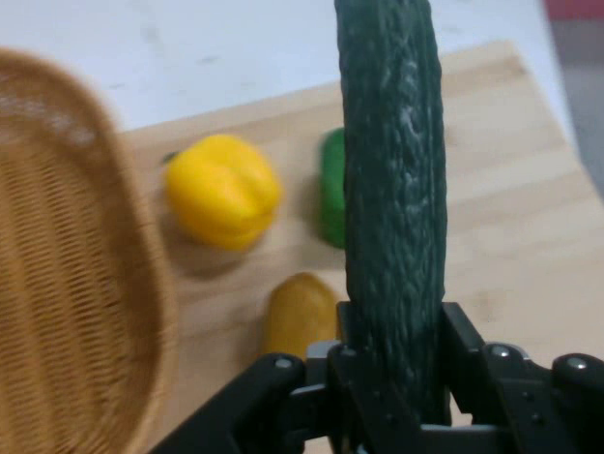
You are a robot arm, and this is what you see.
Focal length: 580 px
Can you tell me which is farther away, the wooden cutting board located at (515, 221) or the point at (396, 231)?
the wooden cutting board located at (515, 221)
Can you tell me which is farther away, the wicker basket located at (60, 268) or the point at (361, 243)?
the wicker basket located at (60, 268)
Can you tell me which is farther away, the long dark green cucumber located at (390, 182) or the green pepper located at (330, 186)?
the green pepper
Can you tell me which is farther away, the point at (80, 173) or the yellow pepper located at (221, 190)?
the point at (80, 173)
Can you tell me which is farther away, the orange-brown pepper located at (299, 311) or the point at (325, 405)?
the orange-brown pepper located at (299, 311)
Can you tell me which is farther away, the point at (596, 91) or the point at (573, 244)?
the point at (596, 91)
From where this photo was taken, how far away is the point at (469, 244)?
about 44.5 centimetres
